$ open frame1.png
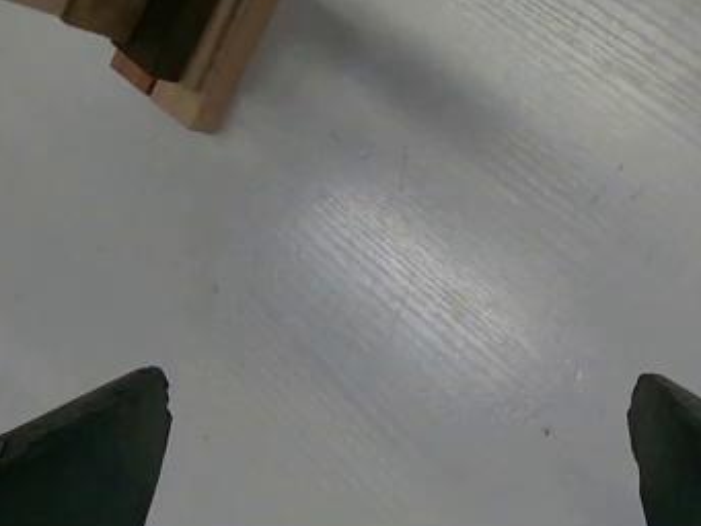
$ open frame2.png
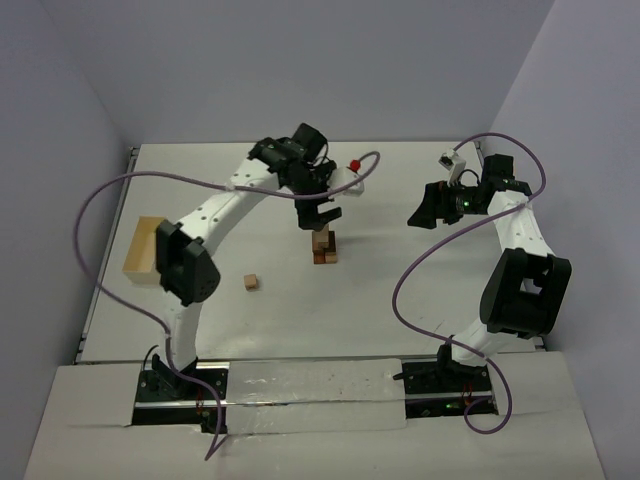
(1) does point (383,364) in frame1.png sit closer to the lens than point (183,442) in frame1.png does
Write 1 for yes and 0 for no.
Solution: 1
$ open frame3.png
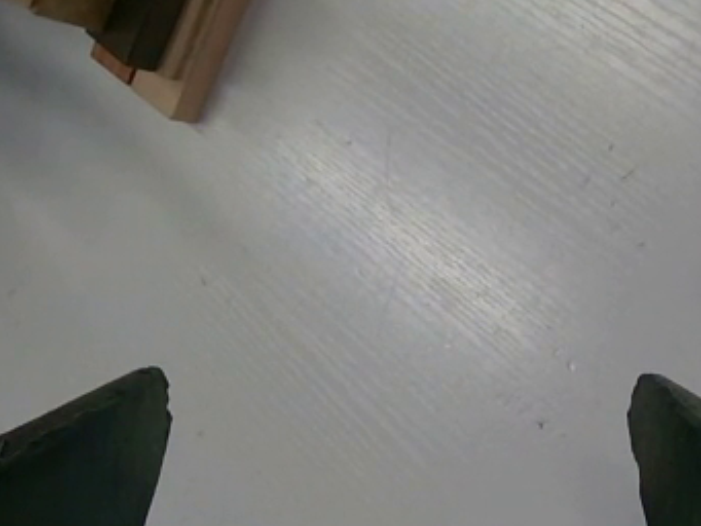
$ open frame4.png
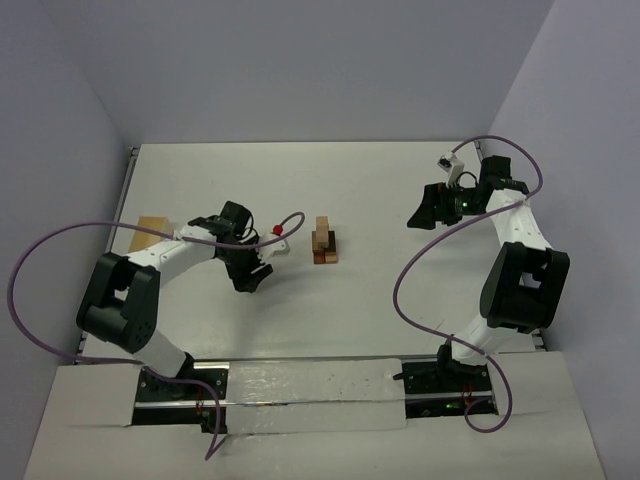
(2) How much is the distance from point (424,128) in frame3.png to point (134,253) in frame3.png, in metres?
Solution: About 0.161 meters
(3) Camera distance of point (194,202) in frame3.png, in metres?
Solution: About 0.363 meters
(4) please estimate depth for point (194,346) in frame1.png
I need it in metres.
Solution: About 0.376 meters
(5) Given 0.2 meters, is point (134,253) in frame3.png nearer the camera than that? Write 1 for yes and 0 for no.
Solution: 0
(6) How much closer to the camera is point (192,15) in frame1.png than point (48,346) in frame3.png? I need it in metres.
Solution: 0.098 meters
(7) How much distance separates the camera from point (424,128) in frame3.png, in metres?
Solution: About 0.297 meters
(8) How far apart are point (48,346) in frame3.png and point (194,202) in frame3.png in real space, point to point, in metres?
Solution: About 0.124 meters
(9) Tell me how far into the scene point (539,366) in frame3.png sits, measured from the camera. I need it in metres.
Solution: About 0.273 meters
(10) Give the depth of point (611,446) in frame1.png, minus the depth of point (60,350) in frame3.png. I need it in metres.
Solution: -0.148 meters
